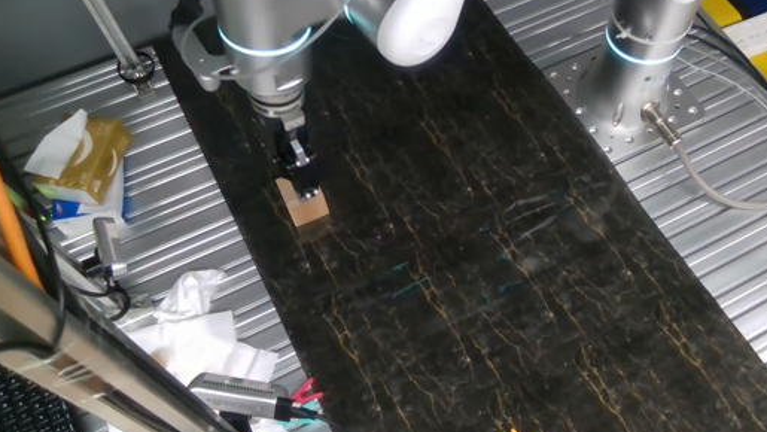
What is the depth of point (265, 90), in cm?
80.0
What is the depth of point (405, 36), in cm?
69.8
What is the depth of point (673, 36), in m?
1.031
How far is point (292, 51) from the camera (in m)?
0.768
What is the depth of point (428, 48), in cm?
73.4
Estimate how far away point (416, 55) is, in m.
0.730
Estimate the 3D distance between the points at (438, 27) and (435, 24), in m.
0.008
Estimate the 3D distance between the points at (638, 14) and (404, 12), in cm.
45.9
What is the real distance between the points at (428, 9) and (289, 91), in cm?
21.9
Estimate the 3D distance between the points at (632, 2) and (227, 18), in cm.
57.8
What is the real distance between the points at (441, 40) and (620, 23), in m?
0.416
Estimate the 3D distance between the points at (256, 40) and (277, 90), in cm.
8.1
